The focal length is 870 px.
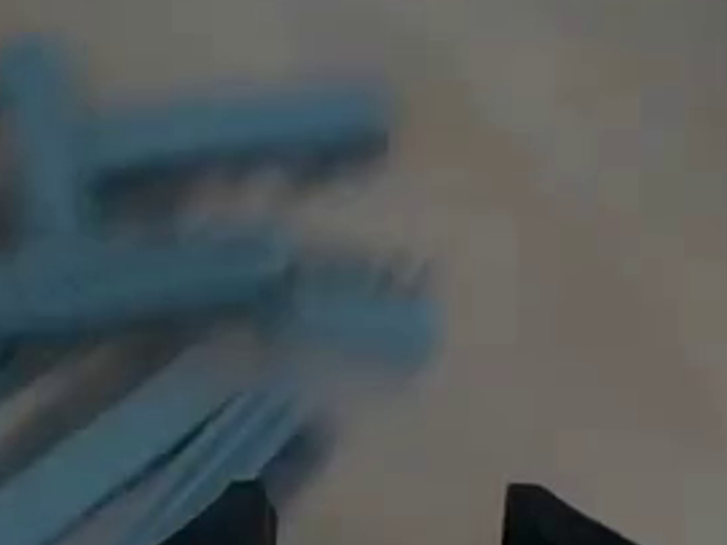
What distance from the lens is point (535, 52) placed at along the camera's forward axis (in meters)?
0.274

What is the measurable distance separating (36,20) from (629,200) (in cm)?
17.9

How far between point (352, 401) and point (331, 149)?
0.231 ft

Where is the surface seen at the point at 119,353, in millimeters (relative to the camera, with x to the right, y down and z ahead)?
(-63, 21, 221)

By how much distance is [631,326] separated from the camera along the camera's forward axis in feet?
0.829

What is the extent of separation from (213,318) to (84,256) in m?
0.036

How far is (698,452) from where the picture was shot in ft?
0.803

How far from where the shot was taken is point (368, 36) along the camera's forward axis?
0.266 m

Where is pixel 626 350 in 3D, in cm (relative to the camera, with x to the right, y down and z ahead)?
(7.4, 2.2, 25.0)

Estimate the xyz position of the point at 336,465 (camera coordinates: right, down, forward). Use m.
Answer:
(-0.007, 0.051, 0.227)

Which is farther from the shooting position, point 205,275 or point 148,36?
point 148,36

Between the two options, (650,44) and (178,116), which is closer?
(178,116)

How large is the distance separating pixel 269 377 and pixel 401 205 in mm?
63

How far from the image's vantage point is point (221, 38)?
258 millimetres

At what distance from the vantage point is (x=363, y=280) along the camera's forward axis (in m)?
0.240

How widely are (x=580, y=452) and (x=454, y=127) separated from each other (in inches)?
3.91

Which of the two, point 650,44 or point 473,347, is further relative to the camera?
point 650,44

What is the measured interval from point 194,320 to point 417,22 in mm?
115

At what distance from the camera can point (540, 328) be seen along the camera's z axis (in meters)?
0.248

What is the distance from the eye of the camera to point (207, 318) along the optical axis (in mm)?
221

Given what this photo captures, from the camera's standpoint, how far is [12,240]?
0.227 meters
